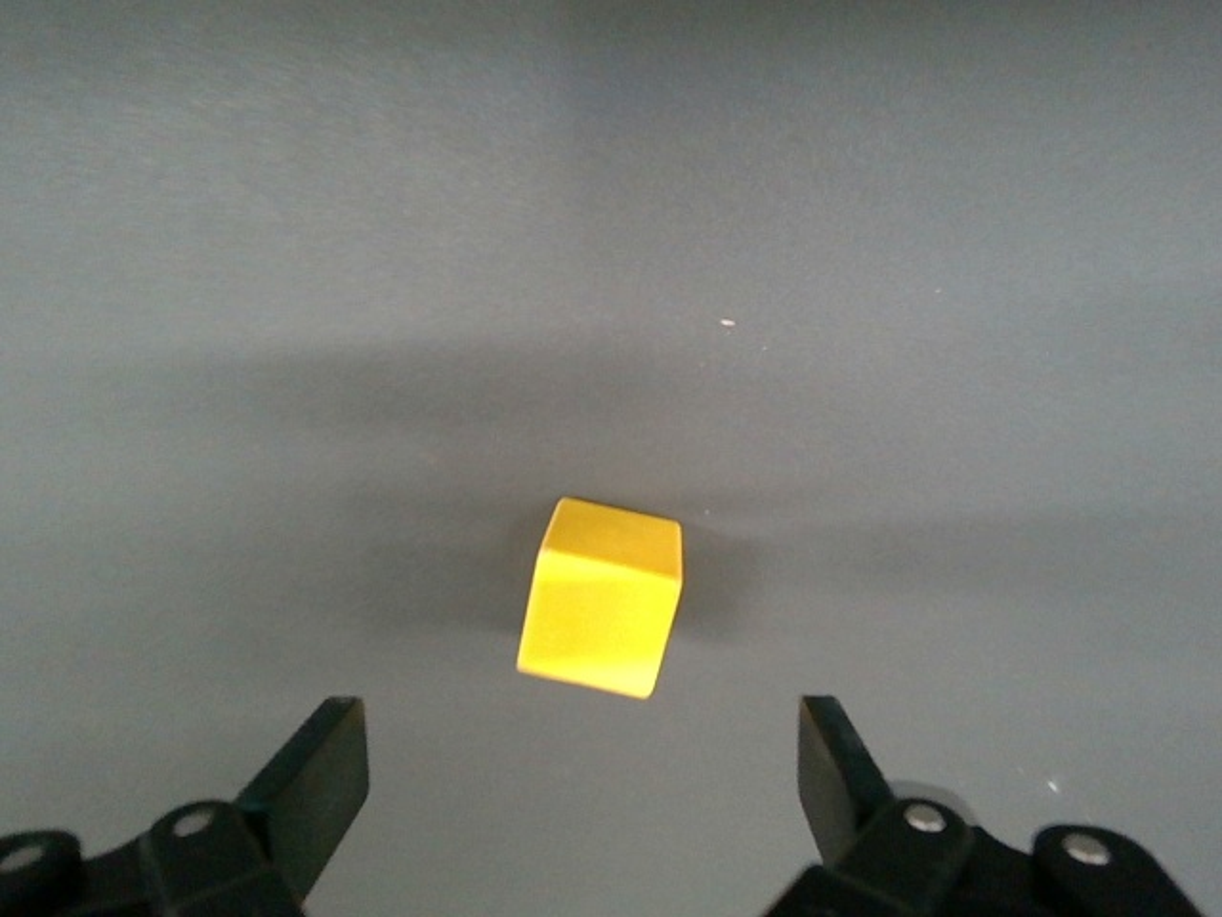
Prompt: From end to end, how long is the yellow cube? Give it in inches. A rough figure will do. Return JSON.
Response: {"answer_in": 3}

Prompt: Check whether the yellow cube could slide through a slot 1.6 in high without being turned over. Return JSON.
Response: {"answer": false}

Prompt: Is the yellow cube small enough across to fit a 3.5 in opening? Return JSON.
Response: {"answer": true}

